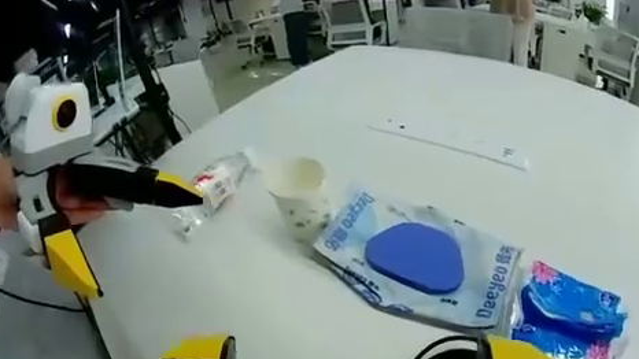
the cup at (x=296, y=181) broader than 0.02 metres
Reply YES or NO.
YES.
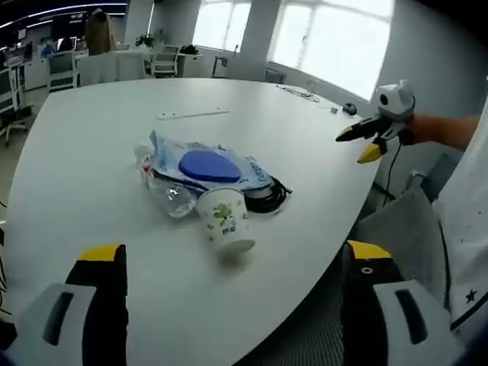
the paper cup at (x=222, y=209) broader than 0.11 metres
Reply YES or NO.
NO.
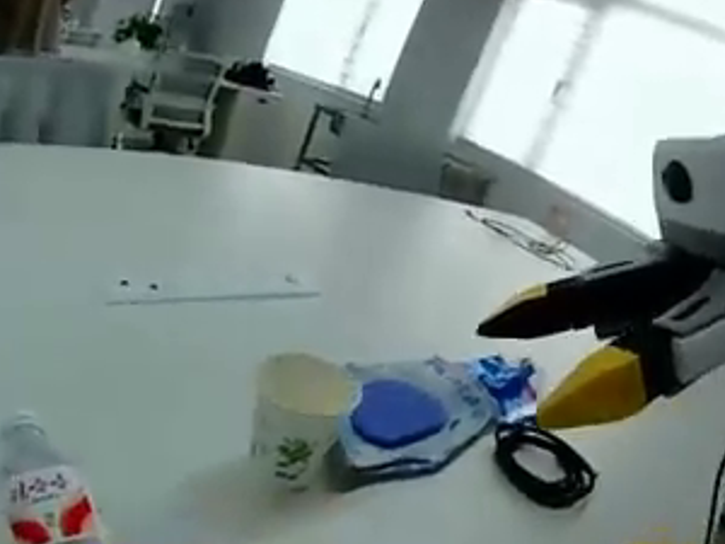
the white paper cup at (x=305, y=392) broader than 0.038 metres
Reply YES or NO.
YES.
